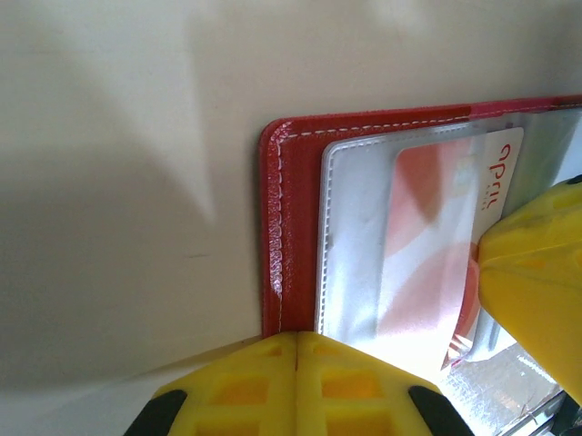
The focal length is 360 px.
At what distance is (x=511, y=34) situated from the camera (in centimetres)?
9.5

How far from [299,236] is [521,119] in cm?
7.7

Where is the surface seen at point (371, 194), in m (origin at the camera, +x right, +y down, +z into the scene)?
(0.018, -0.005, 0.082)

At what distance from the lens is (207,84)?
6.2 centimetres

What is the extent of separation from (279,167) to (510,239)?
7.9 centimetres

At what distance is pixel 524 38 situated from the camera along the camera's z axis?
0.321ft

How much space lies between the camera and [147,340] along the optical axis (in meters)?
0.07

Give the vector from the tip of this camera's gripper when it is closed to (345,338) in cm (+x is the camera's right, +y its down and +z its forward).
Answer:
(1.3, -0.2, 0.4)

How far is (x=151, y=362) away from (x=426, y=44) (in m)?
0.09

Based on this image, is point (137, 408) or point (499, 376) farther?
point (499, 376)

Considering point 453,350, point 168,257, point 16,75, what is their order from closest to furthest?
point 16,75
point 168,257
point 453,350

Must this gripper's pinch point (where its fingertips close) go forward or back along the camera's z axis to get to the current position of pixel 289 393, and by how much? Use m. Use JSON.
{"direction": "back", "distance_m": 0.031}

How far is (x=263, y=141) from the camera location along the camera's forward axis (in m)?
0.07

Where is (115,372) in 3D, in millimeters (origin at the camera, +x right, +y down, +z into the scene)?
(-36, 32, 73)

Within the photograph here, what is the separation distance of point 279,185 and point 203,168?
0.01 meters

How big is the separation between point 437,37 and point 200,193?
0.07m

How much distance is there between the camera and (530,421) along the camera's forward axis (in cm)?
24.4

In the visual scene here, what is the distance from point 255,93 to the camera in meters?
0.07

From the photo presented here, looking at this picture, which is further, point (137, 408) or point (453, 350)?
point (453, 350)

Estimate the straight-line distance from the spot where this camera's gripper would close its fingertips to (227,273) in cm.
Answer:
3.2

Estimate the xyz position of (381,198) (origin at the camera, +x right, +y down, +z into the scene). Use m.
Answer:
(0.021, -0.004, 0.084)

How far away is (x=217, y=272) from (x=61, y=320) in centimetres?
2.9

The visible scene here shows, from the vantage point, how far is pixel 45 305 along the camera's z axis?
0.06m

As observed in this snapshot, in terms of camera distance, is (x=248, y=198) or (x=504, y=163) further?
(x=504, y=163)

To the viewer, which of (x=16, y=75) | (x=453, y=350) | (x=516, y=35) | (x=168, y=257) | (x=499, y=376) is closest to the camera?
(x=16, y=75)

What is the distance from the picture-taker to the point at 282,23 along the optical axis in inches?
2.52

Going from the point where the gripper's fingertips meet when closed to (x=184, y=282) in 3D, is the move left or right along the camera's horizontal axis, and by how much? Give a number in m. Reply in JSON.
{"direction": "left", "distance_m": 0.024}
